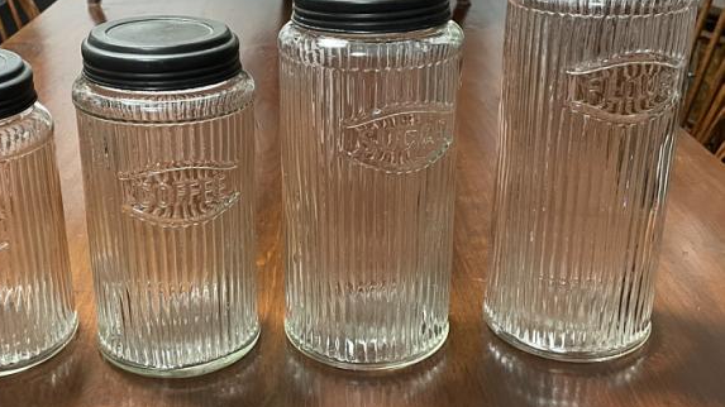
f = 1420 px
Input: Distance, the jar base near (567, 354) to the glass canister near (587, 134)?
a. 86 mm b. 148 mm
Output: b
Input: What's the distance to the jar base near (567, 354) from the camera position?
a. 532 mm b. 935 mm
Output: b
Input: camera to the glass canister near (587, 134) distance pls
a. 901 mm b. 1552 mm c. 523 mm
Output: a
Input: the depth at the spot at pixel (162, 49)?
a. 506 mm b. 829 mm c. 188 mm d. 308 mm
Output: b
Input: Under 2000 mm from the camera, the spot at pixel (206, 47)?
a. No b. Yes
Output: b
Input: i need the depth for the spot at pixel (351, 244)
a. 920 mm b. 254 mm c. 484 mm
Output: a
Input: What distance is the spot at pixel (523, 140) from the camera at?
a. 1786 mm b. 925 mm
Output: b
